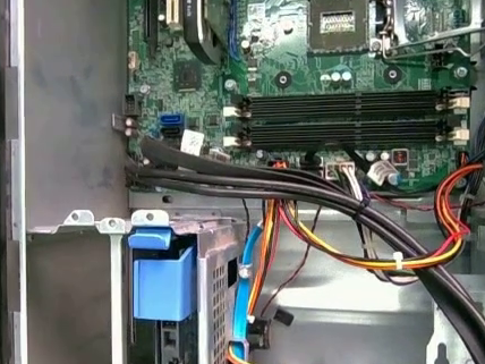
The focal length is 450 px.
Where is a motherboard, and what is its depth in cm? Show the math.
Position in the image: (306, 51)
Edges: (128, 49), (472, 64)
Size in pixels = √((472 − 128)² + (64 − 49)²) = 344 px
Real size ≈ 24.6 cm
Depth = focal length × real size / size in pixels = 450 × 24.6 / 344 = 32.2 cm
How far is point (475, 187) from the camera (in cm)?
28.3
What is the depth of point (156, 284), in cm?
19.3
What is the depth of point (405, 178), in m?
0.304
